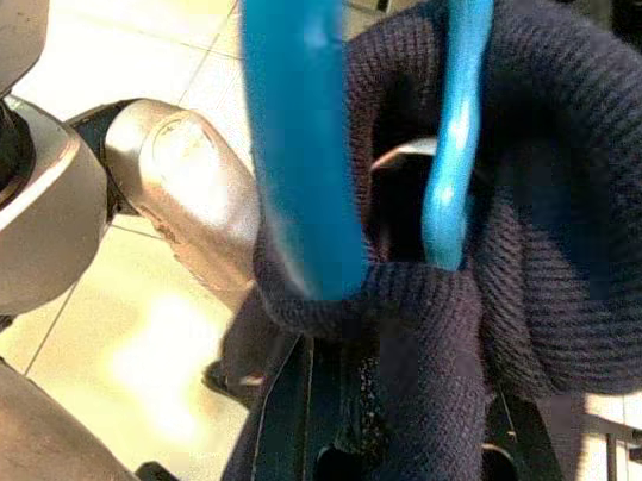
Between pixel (399, 141) and pixel (62, 253), the lens is nearest to pixel (399, 141).
Of pixel (415, 7) and pixel (23, 173), the more remote from the camera is pixel (23, 173).
The estimated depth of pixel (367, 385) from the camera is 6.3 cm.
The camera's distance to pixel (530, 23) comes out to 5.8 cm.
From where the picture was taken, pixel (556, 30) is about 5.8 cm away.
Straight-line distance, pixel (399, 141) to pixel (367, 385): 3.5 cm.
